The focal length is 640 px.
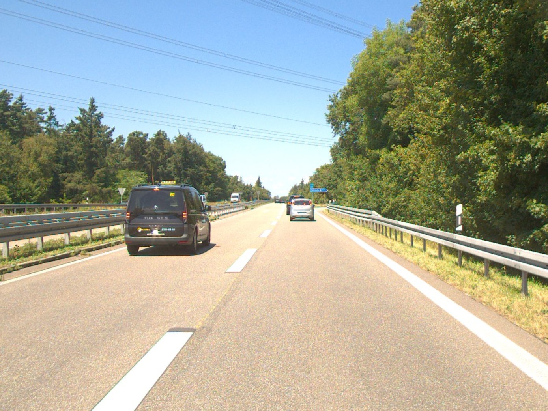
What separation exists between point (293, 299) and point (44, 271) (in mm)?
6824

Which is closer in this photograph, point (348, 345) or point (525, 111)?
point (348, 345)

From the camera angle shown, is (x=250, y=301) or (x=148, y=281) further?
(x=148, y=281)

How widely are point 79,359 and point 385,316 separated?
4.07 meters

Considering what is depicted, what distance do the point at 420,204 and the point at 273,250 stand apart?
12538 millimetres

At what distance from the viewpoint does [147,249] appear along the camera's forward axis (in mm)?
15211

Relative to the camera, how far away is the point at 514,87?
14293 millimetres

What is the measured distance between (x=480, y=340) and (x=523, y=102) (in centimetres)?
793

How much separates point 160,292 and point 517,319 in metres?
5.81

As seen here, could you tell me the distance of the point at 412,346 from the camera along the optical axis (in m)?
6.76

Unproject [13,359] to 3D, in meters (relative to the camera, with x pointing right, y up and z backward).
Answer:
(-2.52, -1.42, -6.36)

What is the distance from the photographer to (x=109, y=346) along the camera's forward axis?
680cm

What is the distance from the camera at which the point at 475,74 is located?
15.2 m

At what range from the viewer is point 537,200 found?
12.1 m

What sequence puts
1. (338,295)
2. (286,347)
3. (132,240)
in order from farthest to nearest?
(132,240) > (338,295) > (286,347)

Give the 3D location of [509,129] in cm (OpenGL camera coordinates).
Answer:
(458, 140, -1209)

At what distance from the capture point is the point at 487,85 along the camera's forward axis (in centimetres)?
1417

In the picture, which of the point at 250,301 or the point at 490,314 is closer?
the point at 490,314

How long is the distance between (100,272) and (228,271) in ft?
9.06

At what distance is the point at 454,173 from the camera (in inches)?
717

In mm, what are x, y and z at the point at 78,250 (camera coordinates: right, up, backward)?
(-5342, -1181, -17869)

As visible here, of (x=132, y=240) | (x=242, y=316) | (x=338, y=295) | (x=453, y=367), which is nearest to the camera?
(x=453, y=367)

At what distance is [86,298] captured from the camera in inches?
401
